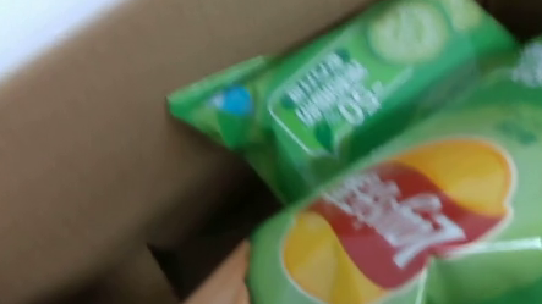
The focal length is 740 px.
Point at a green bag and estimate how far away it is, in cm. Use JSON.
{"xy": [302, 112], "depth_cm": 26.4}
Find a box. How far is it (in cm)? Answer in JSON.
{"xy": [31, 191], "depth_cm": 28.7}
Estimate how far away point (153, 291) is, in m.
0.35
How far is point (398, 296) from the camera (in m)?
0.18
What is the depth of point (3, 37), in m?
0.24
